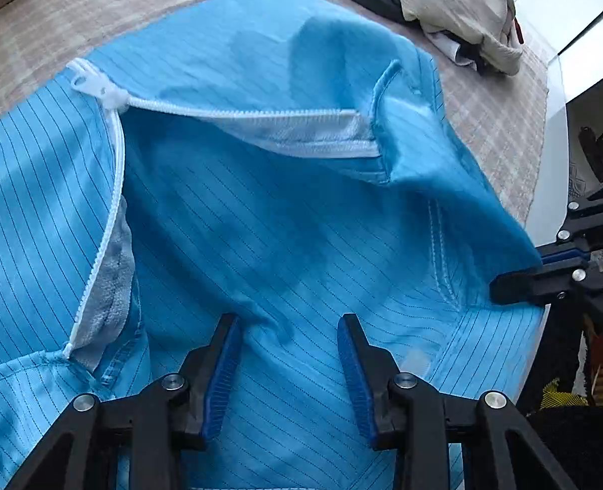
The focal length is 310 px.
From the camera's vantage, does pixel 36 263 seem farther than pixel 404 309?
No

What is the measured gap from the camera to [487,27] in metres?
0.262

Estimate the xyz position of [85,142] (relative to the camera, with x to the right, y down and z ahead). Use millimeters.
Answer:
(-82, -39, 92)

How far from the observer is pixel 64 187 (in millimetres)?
87

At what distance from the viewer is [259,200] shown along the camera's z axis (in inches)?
4.72

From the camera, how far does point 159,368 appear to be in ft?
0.332

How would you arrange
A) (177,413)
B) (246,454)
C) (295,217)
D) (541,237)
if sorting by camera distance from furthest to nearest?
(541,237)
(295,217)
(246,454)
(177,413)

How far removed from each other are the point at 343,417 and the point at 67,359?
98 mm

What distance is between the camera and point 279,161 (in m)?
0.123

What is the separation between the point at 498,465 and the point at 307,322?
89mm

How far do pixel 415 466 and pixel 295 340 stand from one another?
2.91 inches

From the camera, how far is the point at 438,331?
0.407 feet

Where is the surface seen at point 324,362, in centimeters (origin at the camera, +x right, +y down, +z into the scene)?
(0.9, 4.5, 11.3)

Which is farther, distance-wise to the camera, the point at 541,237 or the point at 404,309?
the point at 541,237

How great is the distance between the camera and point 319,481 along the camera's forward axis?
0.294 feet

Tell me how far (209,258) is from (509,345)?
5.09 inches

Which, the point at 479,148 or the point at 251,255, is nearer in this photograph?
the point at 251,255

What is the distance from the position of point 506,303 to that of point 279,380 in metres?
0.107

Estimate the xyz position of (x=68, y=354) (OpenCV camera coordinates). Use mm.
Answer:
(-72, 35, 72)

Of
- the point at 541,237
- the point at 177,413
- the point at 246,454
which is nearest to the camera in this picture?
the point at 177,413

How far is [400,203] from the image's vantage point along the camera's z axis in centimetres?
13.7

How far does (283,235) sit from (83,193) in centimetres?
7.9

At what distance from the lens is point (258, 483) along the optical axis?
0.279ft
